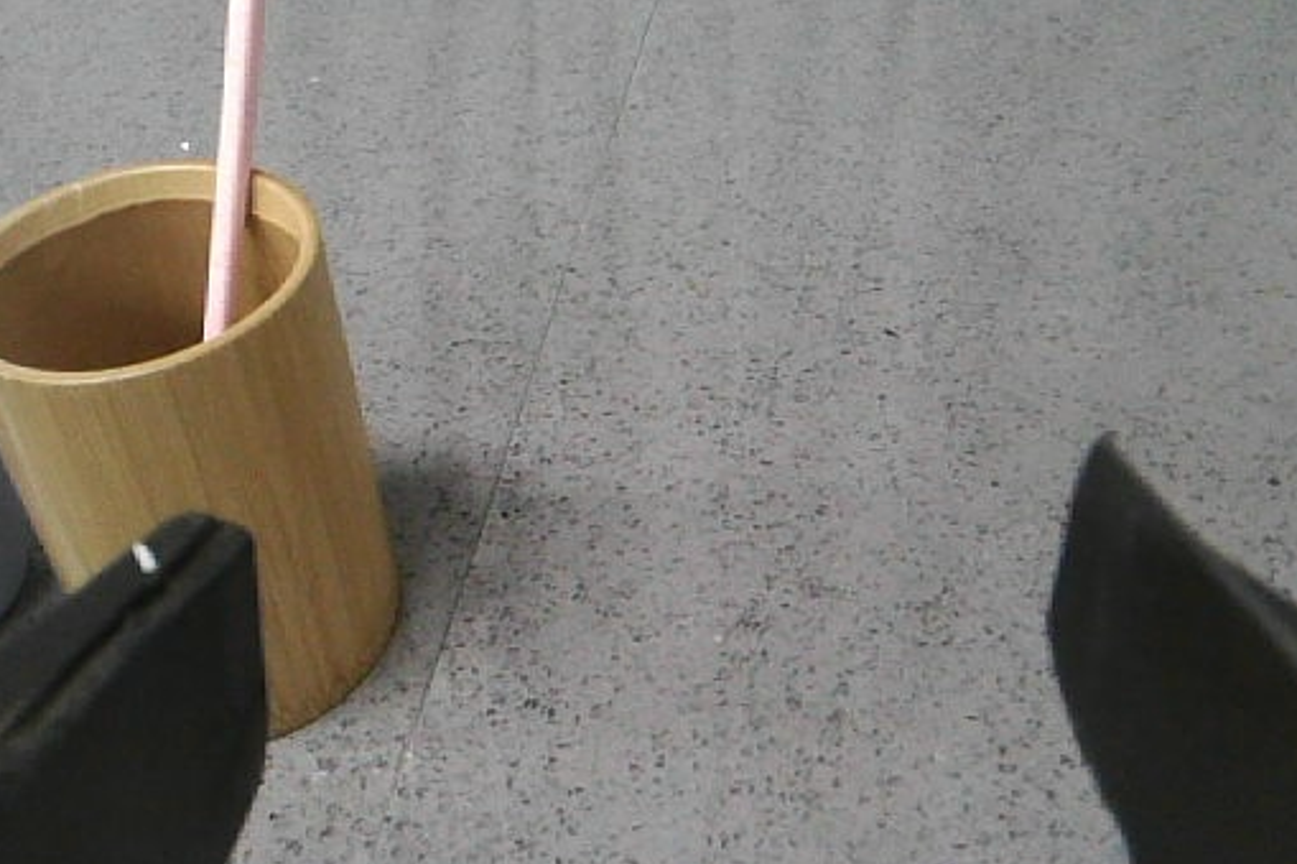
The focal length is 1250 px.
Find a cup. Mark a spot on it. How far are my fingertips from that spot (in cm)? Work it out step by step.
Where the fingertips would meet: pixel (656, 595), depth: about 11.7 cm
Cup: pixel (131, 421), depth: about 25.8 cm
Forward = object depth - fingertip depth = 25.8 - 11.7 = 14.1 cm
Right of the fingertips: about -10.4 cm
Down from the fingertips: about 0.3 cm
Distance = sqrt(forward^2 + right^2 + down^2) = sqrt(14.1^2 + (-10.4)^2 + 0.3^2) = 17.5 cm
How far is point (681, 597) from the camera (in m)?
0.36
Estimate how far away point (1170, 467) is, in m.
0.39
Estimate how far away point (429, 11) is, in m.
0.67
